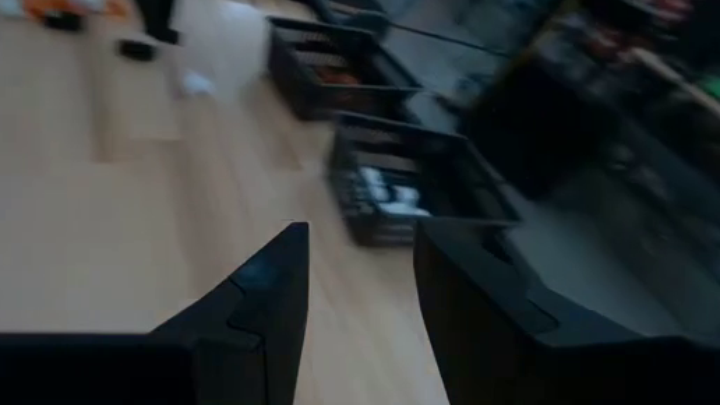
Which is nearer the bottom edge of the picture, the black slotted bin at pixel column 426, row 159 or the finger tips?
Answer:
The finger tips
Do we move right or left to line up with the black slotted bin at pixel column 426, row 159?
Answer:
Right
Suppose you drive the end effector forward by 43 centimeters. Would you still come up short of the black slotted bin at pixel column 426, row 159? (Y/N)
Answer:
N
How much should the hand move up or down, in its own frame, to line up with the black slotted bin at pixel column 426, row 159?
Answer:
10.3 centimeters down
